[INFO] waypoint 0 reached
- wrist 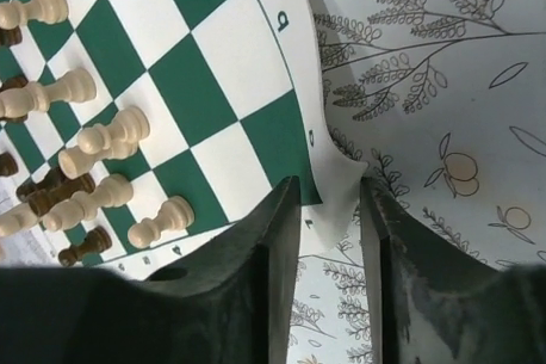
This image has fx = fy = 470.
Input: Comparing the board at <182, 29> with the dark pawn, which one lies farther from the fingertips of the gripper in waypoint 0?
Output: dark pawn
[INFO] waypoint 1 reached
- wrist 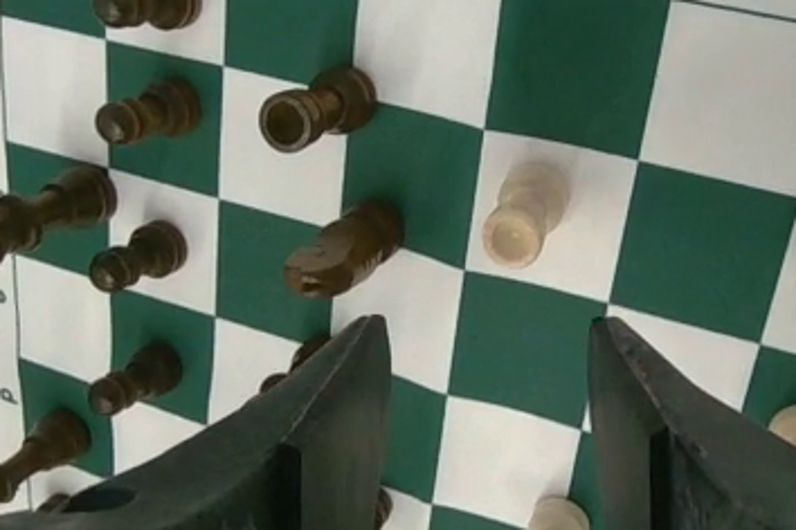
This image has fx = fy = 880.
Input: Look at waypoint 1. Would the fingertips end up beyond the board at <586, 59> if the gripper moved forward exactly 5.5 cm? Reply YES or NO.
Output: NO
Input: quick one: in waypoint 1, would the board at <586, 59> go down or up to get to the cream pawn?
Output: down
